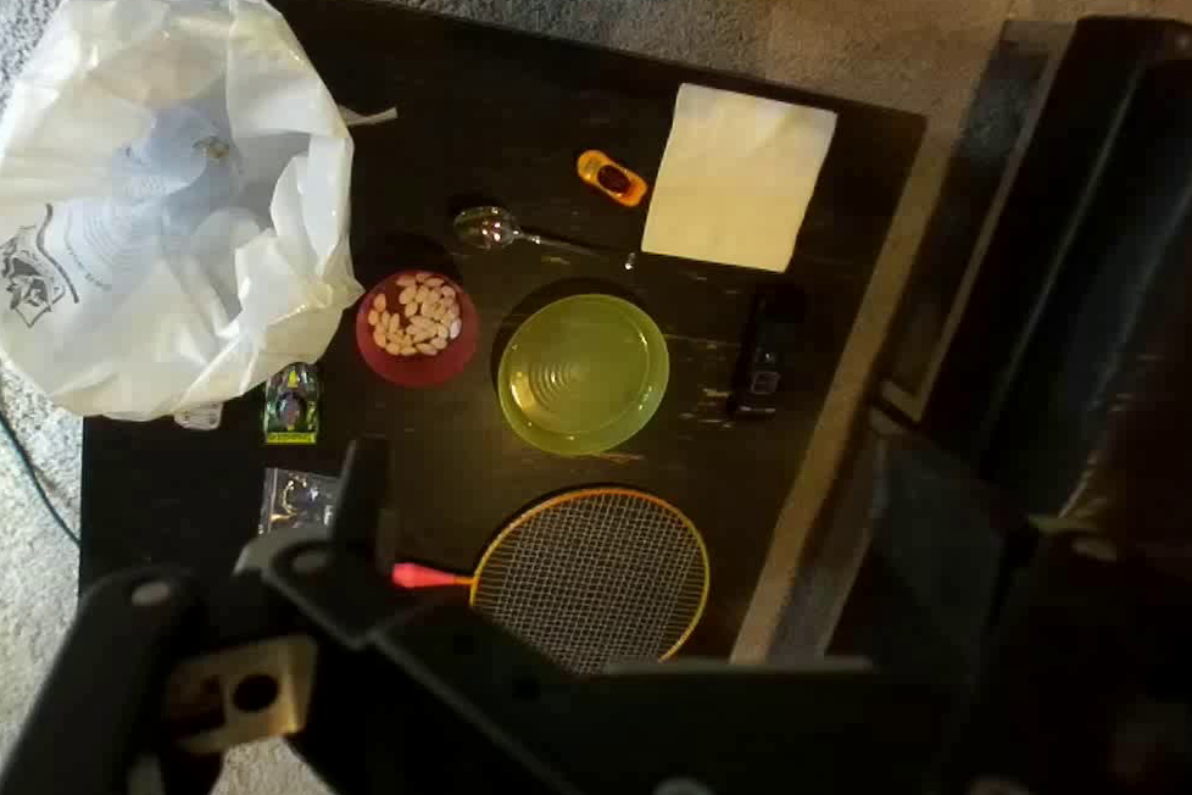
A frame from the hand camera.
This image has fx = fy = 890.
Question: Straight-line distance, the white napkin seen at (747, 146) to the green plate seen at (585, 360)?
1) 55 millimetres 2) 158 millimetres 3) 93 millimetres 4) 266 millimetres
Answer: 4

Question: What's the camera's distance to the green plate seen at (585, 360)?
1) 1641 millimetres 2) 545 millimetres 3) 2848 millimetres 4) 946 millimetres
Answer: 4

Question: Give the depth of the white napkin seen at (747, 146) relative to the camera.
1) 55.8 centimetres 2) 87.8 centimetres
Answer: 2

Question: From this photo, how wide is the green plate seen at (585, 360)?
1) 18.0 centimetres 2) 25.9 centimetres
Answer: 1

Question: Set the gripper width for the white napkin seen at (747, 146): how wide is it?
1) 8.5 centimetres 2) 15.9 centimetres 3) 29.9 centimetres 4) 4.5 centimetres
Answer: 2

